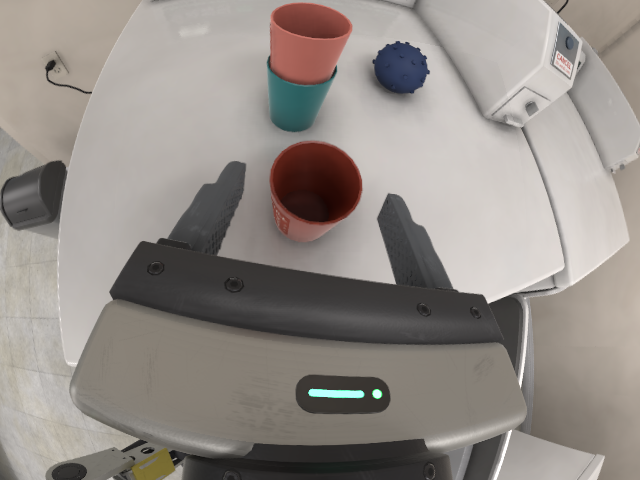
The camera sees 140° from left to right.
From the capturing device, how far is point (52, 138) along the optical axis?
0.683 meters

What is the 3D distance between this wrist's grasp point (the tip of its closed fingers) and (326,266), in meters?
0.089

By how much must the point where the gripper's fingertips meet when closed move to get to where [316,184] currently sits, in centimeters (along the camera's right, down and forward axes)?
(0.0, -1.9, 6.9)

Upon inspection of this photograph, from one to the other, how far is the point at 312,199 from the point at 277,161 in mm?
74

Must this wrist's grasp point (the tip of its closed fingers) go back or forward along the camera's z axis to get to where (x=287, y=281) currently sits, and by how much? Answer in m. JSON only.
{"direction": "back", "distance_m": 0.086}

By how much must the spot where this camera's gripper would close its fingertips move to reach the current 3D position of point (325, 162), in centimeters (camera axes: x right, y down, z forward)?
(0.7, -2.9, 3.8)

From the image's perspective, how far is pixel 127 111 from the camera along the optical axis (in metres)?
0.216

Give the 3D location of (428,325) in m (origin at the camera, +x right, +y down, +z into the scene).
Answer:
(0.029, 0.023, 0.063)

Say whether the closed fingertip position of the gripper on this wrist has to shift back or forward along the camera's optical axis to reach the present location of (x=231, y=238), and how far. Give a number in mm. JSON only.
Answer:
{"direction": "forward", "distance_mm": 61}

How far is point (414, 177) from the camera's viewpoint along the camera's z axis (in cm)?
26.3

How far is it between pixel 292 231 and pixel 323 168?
0.176 ft

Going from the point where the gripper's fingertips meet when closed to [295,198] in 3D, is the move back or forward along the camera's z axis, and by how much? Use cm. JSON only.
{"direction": "forward", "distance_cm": 7.7}

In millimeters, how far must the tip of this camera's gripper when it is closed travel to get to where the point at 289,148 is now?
38

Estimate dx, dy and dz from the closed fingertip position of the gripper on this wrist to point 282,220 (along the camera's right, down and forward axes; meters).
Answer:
(-0.023, 0.015, 0.026)

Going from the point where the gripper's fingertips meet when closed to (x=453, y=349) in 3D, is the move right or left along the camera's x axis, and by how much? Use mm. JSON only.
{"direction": "right", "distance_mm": 37}

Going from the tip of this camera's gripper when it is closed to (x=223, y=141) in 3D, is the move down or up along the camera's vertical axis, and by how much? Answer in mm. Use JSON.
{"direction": "up", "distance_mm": 67}

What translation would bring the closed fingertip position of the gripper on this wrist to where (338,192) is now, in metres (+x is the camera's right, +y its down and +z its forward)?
(0.017, -0.009, 0.053)

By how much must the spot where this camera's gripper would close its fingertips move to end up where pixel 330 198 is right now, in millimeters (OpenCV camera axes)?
(11, -7, 69)

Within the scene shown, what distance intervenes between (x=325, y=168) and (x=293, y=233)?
0.055 meters

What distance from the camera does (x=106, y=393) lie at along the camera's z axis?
30 millimetres
